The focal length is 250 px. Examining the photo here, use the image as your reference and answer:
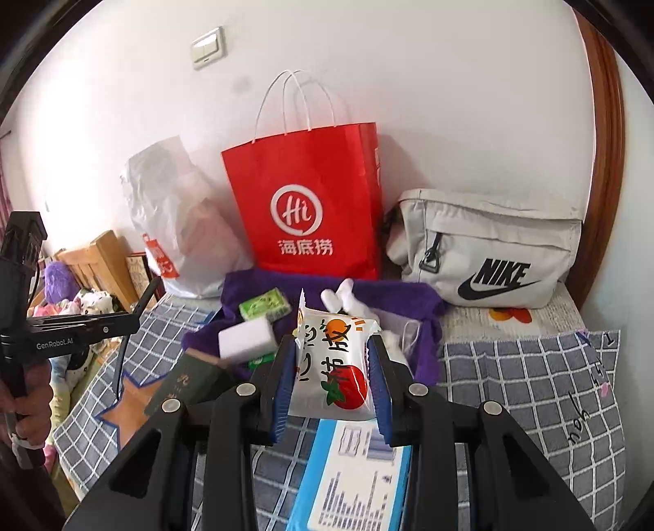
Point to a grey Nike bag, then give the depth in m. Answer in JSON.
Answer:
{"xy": [490, 253], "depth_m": 0.312}

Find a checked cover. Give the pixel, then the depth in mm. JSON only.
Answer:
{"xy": [531, 388], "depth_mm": 232}

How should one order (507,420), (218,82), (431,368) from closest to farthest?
(507,420) < (431,368) < (218,82)

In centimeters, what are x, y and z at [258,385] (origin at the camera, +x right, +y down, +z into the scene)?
(-2.5, 3.6, 7.7)

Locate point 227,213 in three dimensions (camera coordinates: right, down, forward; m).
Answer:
(-0.246, -0.153, 0.541)

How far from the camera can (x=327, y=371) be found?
0.117 m

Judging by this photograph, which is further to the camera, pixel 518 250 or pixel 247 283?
pixel 247 283

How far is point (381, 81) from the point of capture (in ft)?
1.056

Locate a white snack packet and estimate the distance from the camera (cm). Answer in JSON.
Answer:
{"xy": [335, 363], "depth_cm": 11.8}

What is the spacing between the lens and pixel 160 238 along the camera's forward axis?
0.364 metres

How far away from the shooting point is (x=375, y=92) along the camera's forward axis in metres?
0.337

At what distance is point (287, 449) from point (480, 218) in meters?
0.391

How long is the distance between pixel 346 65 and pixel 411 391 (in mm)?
468

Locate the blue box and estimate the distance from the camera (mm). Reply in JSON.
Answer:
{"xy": [359, 478], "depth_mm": 160}

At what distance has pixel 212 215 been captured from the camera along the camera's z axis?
0.436 meters

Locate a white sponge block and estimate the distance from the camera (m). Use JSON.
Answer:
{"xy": [245, 339], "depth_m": 0.331}

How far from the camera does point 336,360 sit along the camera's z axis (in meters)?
0.119

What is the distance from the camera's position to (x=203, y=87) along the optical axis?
0.370 meters

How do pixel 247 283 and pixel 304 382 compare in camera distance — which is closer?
pixel 304 382

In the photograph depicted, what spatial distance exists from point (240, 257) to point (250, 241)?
0.156 ft

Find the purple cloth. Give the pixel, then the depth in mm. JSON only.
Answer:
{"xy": [424, 347], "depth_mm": 295}

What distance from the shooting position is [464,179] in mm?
389

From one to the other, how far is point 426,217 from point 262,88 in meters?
0.382
